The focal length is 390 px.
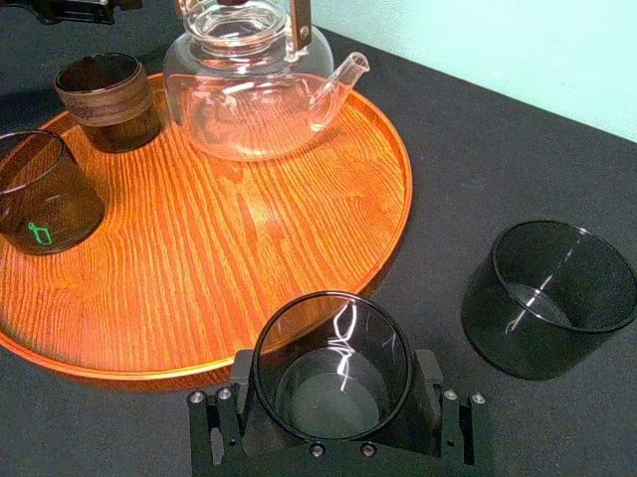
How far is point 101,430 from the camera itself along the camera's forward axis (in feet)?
0.655

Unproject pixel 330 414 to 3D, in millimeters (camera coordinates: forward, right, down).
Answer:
(185, 5, 81)

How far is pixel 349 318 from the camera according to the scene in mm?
190

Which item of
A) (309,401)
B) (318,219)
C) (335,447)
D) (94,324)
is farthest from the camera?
(318,219)

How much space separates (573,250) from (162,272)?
24.5 cm

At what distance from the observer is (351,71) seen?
26.4 centimetres

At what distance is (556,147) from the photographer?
330 millimetres

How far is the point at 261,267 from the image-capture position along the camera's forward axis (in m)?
0.257

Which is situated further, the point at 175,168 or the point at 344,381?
the point at 175,168

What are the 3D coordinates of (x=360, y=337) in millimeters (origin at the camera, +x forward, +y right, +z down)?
(194, 20, 46)

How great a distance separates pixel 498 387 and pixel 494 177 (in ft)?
0.563

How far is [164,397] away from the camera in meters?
0.209

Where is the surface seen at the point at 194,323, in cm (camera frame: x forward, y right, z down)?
(23.2, -7.5, 4.7)

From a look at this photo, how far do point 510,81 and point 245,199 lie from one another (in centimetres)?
28.9

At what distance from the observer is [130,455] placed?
191mm

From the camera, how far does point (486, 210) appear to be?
287mm

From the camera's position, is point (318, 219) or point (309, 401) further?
point (318, 219)

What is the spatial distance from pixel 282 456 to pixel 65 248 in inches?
9.21

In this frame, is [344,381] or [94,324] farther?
[94,324]

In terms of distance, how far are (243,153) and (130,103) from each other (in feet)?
0.342

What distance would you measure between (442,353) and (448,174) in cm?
15.5

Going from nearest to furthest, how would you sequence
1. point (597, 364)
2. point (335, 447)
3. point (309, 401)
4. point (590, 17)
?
point (335, 447)
point (309, 401)
point (597, 364)
point (590, 17)

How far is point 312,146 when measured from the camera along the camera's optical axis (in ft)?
1.109
